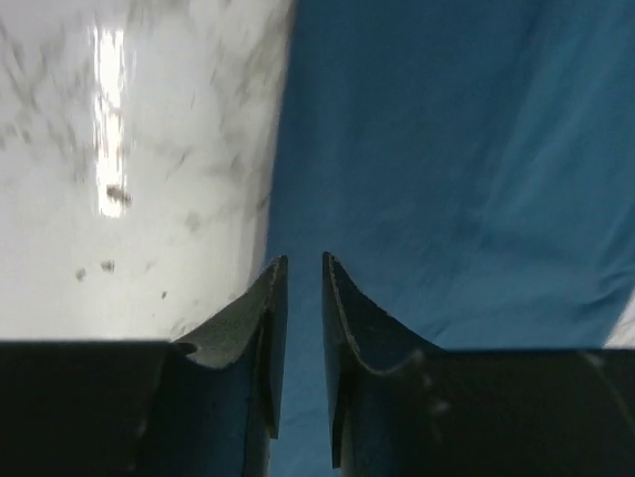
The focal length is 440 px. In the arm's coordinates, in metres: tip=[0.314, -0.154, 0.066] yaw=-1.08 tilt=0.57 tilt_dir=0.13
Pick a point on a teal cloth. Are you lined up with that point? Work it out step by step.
Teal cloth: at (468, 144)
Where the gripper would land: (277, 213)
Offset right in the picture ≈ 0.087 m
Offset up in the picture ≈ 0.029 m
Picture right, in the arm's axes = (cos(yaw), sin(yaw)) = (cos(-1.08), sin(-1.08)) = (0.471, -0.882)
Picture up, in the arm's axes = (-sin(yaw), cos(yaw)) = (0.882, 0.471)
Move = offset right × picture right + offset up × picture up = 0.087 × (0.471, -0.882) + 0.029 × (0.882, 0.471) = (0.067, -0.063) m
New position = tip + move = (0.314, -0.154) + (0.067, -0.063) = (0.381, -0.217) m
Length of the move = √(0.067² + (-0.063)²) = 0.092 m
Lined up (within 0.02 m)? 0.092 ≥ 0.02, so no
